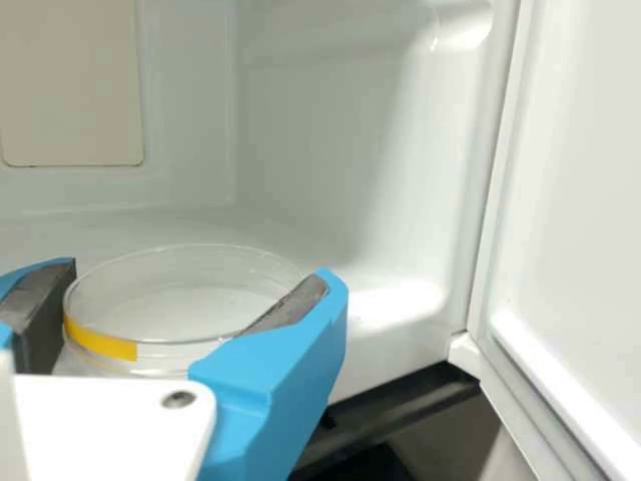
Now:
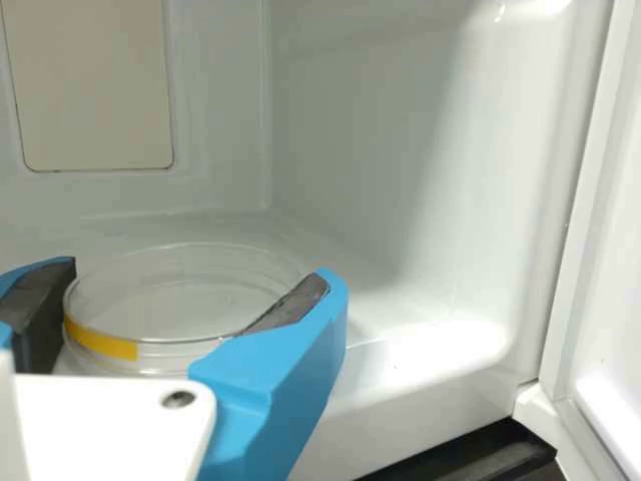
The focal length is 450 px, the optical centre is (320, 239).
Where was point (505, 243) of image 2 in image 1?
[439, 221]
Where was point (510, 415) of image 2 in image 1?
[445, 359]
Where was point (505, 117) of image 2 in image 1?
[437, 122]
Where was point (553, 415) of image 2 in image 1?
[477, 353]
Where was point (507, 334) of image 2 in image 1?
[442, 293]
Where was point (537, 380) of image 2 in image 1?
[466, 330]
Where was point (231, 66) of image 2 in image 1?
[198, 70]
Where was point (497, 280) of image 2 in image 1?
[433, 251]
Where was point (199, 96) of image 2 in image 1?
[167, 97]
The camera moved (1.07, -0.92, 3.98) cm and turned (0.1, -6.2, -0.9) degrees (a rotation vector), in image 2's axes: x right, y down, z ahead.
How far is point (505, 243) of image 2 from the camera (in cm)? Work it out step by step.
In image 1: (439, 221)
Lens distortion: small
Corrected for the turn = (439, 221) rotated by (-0.1, 6.2, 0.9) degrees = (493, 223)
Shift in y = 223 - 243 = -20 px
Pixels from centre = 223 - 239 = -16 px
Depth = (focal length * move down - pixels from centre * move ahead) / shift = (450 * (-0.92) - (-16) * 3.98) / (-20) = (-414 - (-63.68)) / (-20) = -350.32 / (-20) = 17.5 cm
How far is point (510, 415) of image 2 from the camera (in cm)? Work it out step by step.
In image 1: (445, 359)
Lens distortion: small
Corrected for the turn = (445, 359) rotated by (-0.1, 6.2, 0.9) degrees = (497, 367)
Shift in y = 367 - 415 = -48 px
Pixels from centre = 367 - 239 = 128 px
Depth = (focal length * move down - pixels from centre * move ahead) / shift = (450 * (-0.92) - 128 * 3.98) / (-48) = (-414 - 509.44) / (-48) = -923.44 / (-48) = 19.2 cm
